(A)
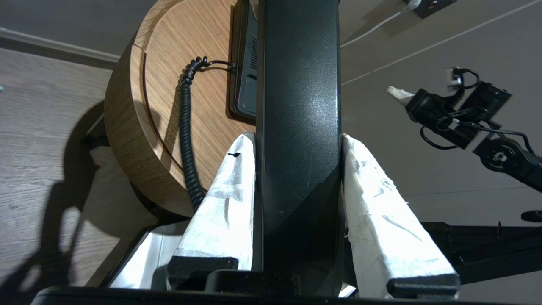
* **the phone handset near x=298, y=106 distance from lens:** 104 millimeters
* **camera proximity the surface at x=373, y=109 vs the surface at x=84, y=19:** the surface at x=84, y=19
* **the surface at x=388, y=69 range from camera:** 1061 millimeters
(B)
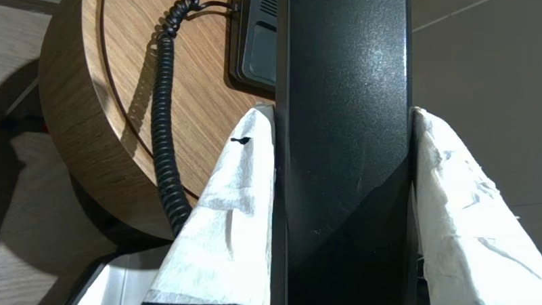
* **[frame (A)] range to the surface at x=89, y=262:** 762 millimeters
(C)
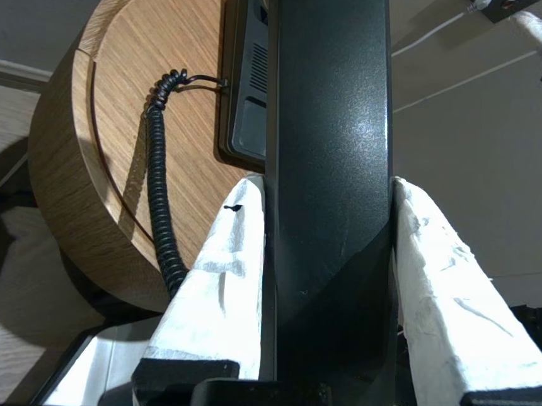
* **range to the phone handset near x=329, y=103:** 104 millimeters
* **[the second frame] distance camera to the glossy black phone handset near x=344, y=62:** 103 millimeters
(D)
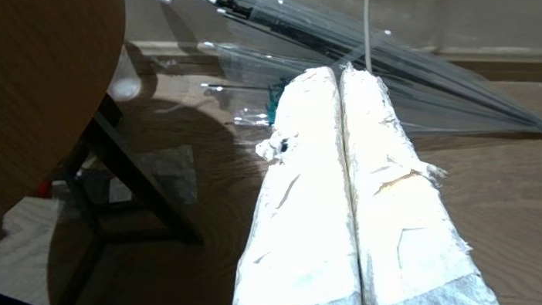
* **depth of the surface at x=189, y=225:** 691 millimeters
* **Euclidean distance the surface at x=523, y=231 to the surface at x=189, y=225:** 493 millimeters
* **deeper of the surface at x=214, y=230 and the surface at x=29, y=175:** the surface at x=214, y=230
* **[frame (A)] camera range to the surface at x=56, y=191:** 727 millimeters
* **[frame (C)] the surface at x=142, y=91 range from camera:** 394 millimeters
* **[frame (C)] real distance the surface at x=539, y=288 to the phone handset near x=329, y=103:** 975 millimeters
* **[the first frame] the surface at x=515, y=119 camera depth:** 768 millimeters
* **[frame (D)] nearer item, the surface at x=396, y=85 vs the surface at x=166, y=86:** the surface at x=396, y=85
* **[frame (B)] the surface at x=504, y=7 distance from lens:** 996 millimeters
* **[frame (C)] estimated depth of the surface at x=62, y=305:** 842 millimeters
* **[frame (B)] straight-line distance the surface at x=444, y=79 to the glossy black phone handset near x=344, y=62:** 1116 millimeters
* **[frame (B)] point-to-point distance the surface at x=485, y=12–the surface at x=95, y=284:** 1015 millimeters
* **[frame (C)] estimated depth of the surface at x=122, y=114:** 376 millimeters
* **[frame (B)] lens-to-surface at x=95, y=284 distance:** 674 millimeters
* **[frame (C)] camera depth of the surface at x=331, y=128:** 103 millimeters
